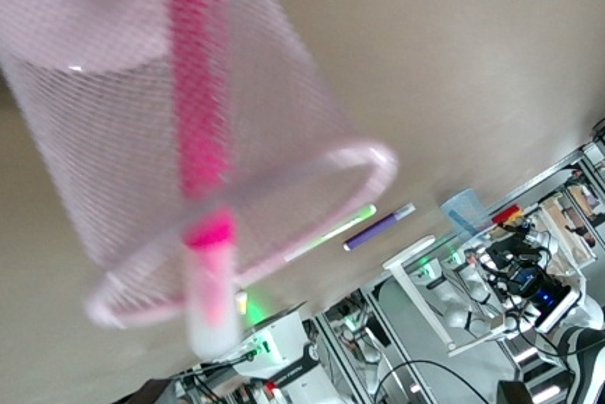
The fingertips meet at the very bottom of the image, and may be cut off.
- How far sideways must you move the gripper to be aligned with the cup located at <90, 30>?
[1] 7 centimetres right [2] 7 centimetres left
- [2] 7 centimetres left
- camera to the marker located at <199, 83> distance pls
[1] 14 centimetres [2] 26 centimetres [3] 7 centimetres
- [1] 14 centimetres
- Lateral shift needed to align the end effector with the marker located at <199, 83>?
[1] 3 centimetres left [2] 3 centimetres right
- [1] 3 centimetres left
